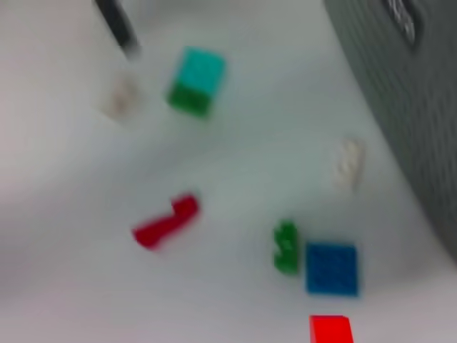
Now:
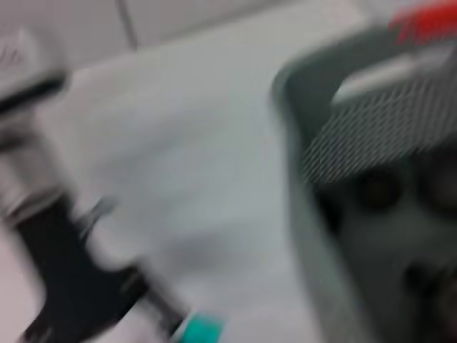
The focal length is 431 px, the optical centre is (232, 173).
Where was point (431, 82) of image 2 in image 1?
out of view
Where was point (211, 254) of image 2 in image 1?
[196, 26]
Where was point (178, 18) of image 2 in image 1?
out of view
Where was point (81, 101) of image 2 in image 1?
out of view
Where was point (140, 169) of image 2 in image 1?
out of view
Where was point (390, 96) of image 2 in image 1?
out of view
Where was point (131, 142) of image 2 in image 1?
out of view
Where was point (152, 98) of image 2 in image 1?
out of view
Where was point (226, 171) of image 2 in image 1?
out of view
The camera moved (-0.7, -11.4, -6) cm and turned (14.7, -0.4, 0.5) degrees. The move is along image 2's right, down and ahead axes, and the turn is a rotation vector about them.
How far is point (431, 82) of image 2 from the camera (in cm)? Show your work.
Same point in image 1: out of view, so can't triangulate
Estimated depth ≈ 42.7 cm
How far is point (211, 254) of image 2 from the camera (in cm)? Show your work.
Same point in image 1: (196, 26)
Lens distortion: small
With the camera's turn undone = (196, 26) rotated by (-14.7, 0.4, -0.5) degrees = (200, 142)
Disparity in y = 142 - 254 = -112 px
Pixels from centre = 142 - 173 = -31 px
Depth = (focal length * move down - pixels from centre * move ahead) / disparity = (431 * (-11.4) - (-31) * (-6)) / (-112) = (-4913.4 - 186) / (-112) = -5099.4 / (-112) = 45.5 cm
